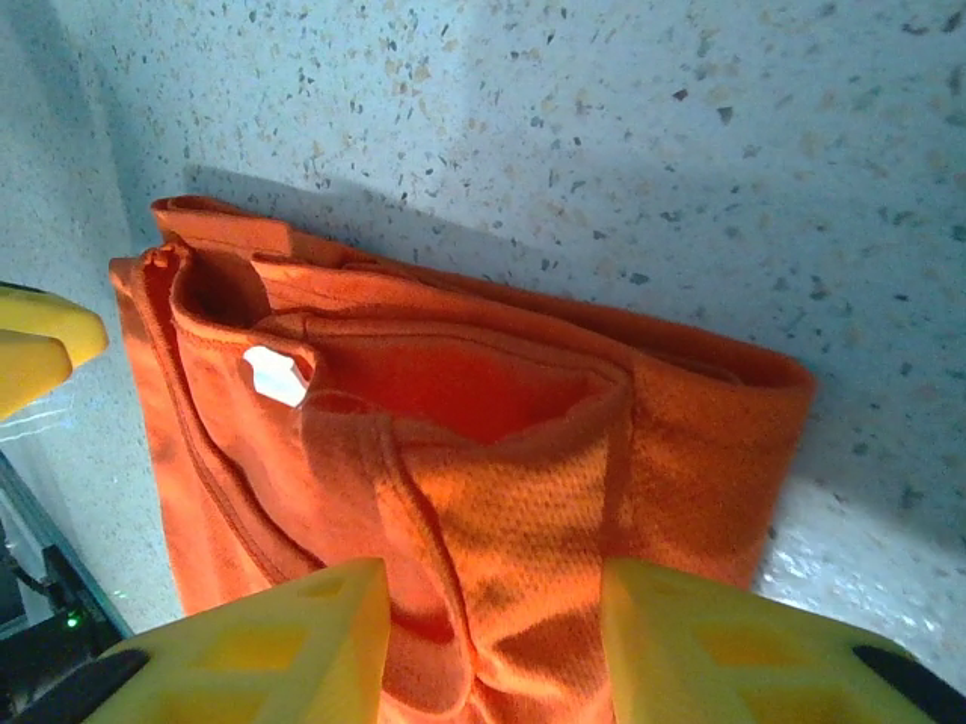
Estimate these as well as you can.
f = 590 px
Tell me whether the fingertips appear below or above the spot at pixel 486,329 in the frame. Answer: below
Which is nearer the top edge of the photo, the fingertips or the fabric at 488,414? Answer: the fabric at 488,414
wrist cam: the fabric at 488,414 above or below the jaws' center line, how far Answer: up: 0.4 inches
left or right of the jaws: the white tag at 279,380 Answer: left
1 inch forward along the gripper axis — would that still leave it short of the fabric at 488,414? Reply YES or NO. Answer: YES
